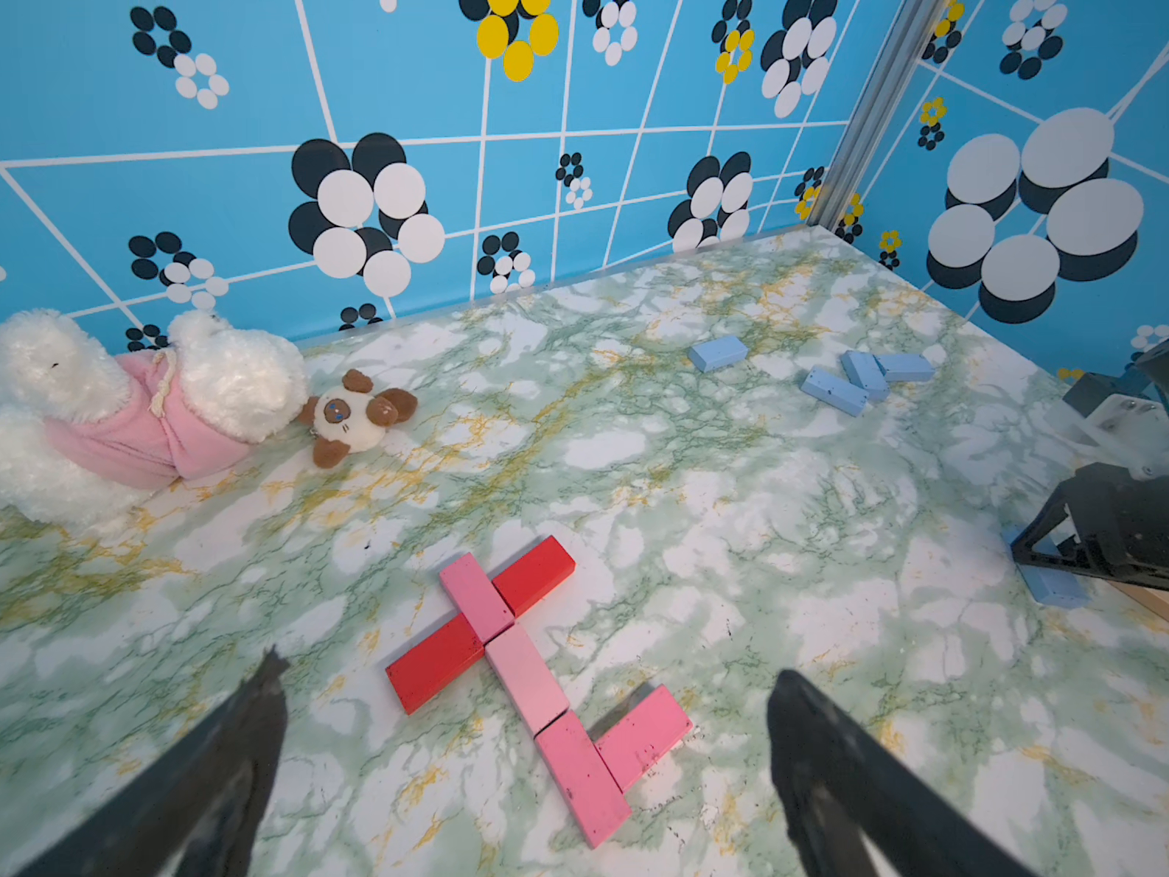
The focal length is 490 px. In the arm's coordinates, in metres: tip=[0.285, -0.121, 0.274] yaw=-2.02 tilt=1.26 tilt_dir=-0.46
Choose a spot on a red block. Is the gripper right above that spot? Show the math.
Red block: pixel (428, 668)
Spot straight below the gripper: (496, 865)
Offset right in the picture ≈ -0.050 m
Offset up in the picture ≈ 0.096 m
Picture right, in the arm's axes = (cos(yaw), sin(yaw)) = (cos(-2.02), sin(-2.02)) = (-0.434, -0.901)
Picture up, in the arm's axes = (-sin(yaw), cos(yaw)) = (0.901, -0.434)
Move = offset right * picture right + offset up * picture up = -0.050 * (-0.434, -0.901) + 0.096 * (0.901, -0.434) = (0.108, 0.003) m
New position = tip + move = (0.285, -0.121) + (0.108, 0.003) = (0.393, -0.118) m
Length of the move = sqrt(0.108^2 + 0.003^2) = 0.108 m
Lined up (within 0.02 m)? 0.108 >= 0.02, so no
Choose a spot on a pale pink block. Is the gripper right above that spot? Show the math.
Pale pink block: pixel (526, 676)
Spot straight below the gripper: (496, 865)
Offset right in the picture ≈ 0.018 m
Offset up in the picture ≈ 0.092 m
Picture right, in the arm's axes = (cos(yaw), sin(yaw)) = (cos(-2.02), sin(-2.02)) = (-0.434, -0.901)
Picture up, in the arm's axes = (-sin(yaw), cos(yaw)) = (0.901, -0.434)
Move = offset right * picture right + offset up * picture up = 0.018 * (-0.434, -0.901) + 0.092 * (0.901, -0.434) = (0.075, -0.056) m
New position = tip + move = (0.285, -0.121) + (0.075, -0.056) = (0.360, -0.177) m
Length of the move = sqrt(0.075^2 + (-0.056)^2) = 0.094 m
Lined up (within 0.02 m)? 0.094 >= 0.02, so no
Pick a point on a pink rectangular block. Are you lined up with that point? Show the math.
Pink rectangular block: pixel (467, 584)
Spot straight below the gripper: (496, 865)
Offset right in the picture ≈ -0.027 m
Offset up in the picture ≈ 0.152 m
Picture right, in the arm's axes = (cos(yaw), sin(yaw)) = (cos(-2.02), sin(-2.02)) = (-0.434, -0.901)
Picture up, in the arm's axes = (-sin(yaw), cos(yaw)) = (0.901, -0.434)
Move = offset right * picture right + offset up * picture up = -0.027 * (-0.434, -0.901) + 0.152 * (0.901, -0.434) = (0.149, -0.042) m
New position = tip + move = (0.285, -0.121) + (0.149, -0.042) = (0.434, -0.163) m
Length of the move = sqrt(0.149^2 + (-0.042)^2) = 0.155 m
Lined up (within 0.02 m)? 0.155 >= 0.02, so no
